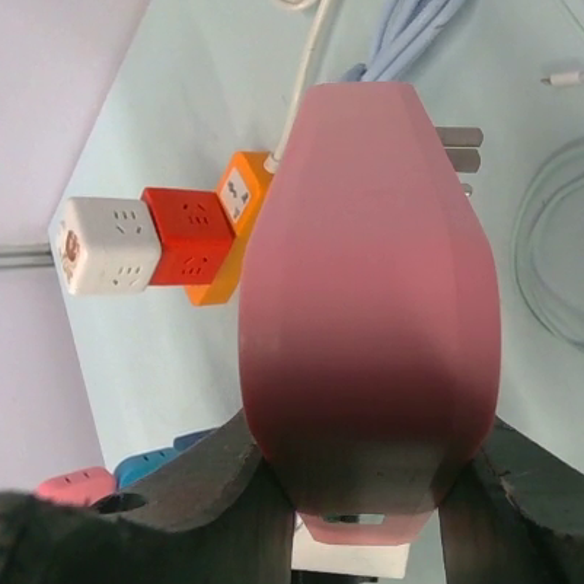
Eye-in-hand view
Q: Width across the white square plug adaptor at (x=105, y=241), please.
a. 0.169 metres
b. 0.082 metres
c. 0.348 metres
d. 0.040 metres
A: b. 0.082 metres
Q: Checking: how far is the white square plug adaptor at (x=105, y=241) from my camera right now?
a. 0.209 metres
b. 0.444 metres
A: b. 0.444 metres
